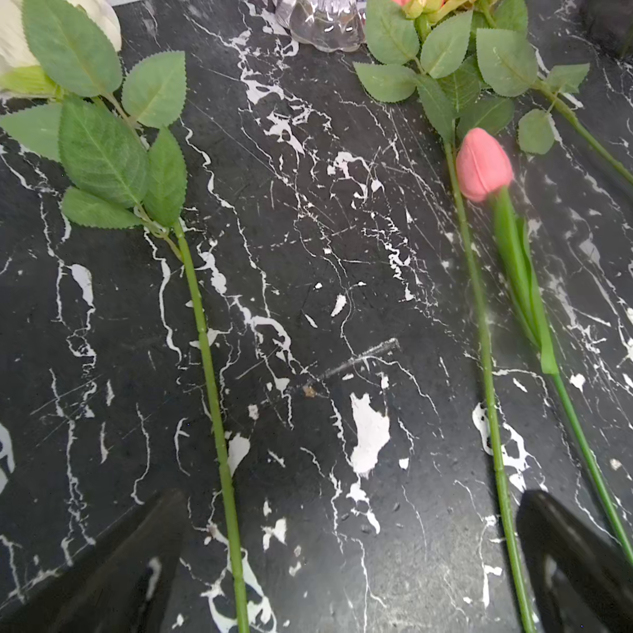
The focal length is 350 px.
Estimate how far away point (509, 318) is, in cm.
24.5
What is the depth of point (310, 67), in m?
0.283
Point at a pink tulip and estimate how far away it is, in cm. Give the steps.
Position in the image: (482, 165)
Edges: (463, 139), (494, 191)
Size in pixels = √((494 − 463)² + (191 − 139)²) = 61 px
Real size ≈ 4.0 cm
Distance = focal length × real size ÷ size in pixels = 350 × 4.0 ÷ 61 = 23.0 cm
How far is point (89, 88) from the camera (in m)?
0.208
